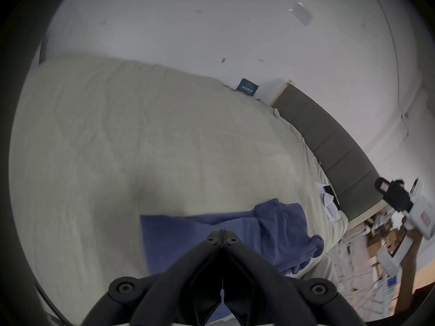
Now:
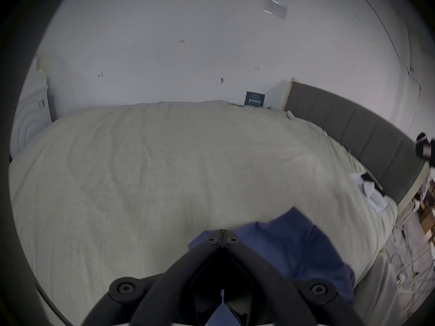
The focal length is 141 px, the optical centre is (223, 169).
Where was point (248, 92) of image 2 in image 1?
[243, 79]
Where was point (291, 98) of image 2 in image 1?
[281, 98]
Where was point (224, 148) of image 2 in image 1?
[216, 130]
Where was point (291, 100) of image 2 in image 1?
[281, 100]
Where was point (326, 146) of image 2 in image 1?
[301, 152]
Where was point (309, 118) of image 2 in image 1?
[293, 122]
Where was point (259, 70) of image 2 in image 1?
[262, 63]
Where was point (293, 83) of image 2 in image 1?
[289, 85]
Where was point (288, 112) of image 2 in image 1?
[276, 110]
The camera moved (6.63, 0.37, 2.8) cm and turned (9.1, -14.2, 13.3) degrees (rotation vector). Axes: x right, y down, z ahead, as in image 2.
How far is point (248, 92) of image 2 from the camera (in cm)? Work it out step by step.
In image 1: (243, 79)
Lens distortion: too large to triangulate
Depth by eye ≈ 105.9 cm
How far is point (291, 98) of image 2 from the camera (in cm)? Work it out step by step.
In image 1: (281, 98)
Lens distortion: too large to triangulate
Depth by eye ≈ 100.2 cm
